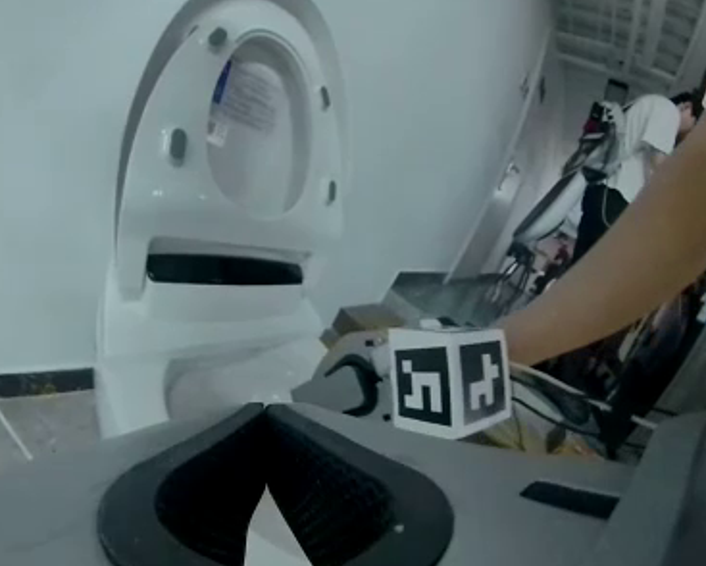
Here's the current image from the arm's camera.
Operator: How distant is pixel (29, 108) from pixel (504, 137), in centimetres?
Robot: ~227.4 cm.
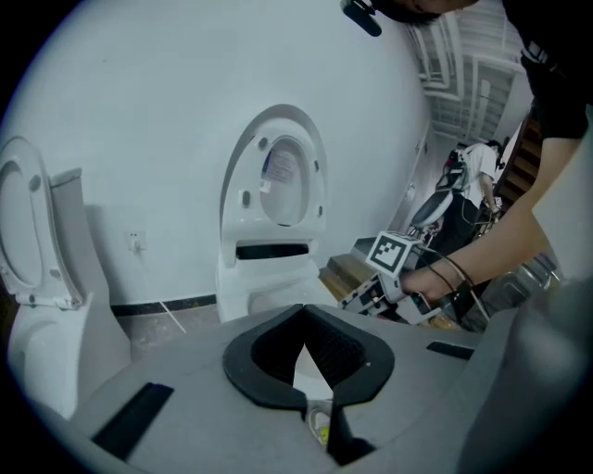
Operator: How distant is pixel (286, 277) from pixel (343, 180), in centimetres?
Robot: ~71.0 cm.
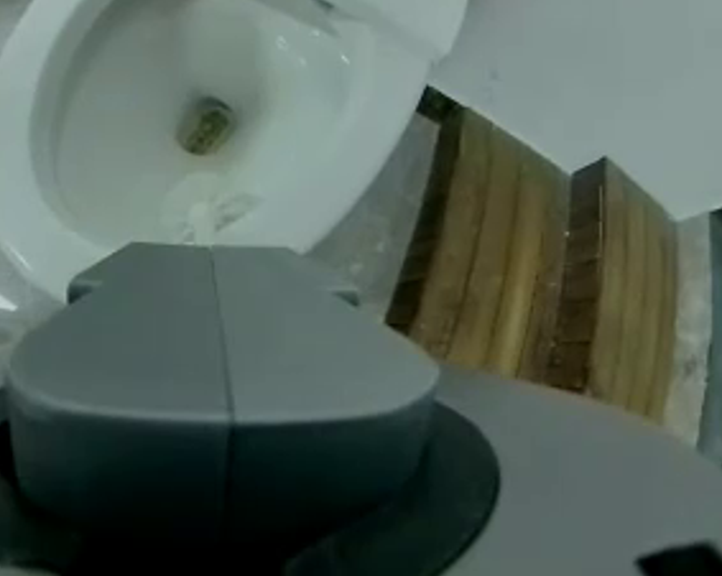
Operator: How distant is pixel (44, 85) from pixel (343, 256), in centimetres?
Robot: ~60.4 cm.
